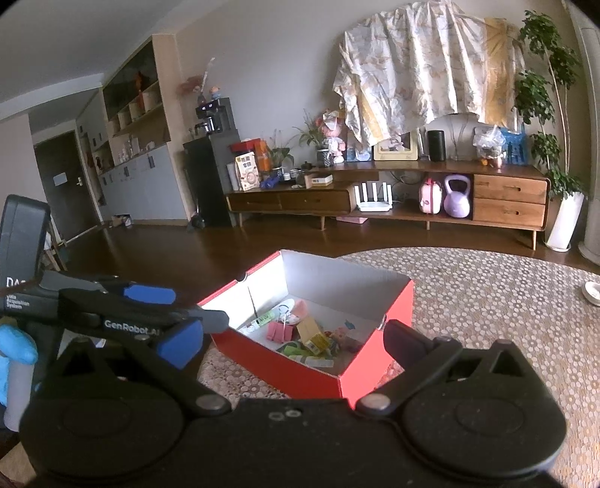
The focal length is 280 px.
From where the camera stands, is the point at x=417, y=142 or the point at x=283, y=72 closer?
The point at x=417, y=142
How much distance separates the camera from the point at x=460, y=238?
About 5.4ft
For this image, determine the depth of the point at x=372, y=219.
About 7.1ft
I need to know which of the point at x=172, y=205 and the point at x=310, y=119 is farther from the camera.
The point at x=172, y=205
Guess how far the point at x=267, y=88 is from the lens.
About 6.9ft
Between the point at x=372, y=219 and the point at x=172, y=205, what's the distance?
About 7.3ft
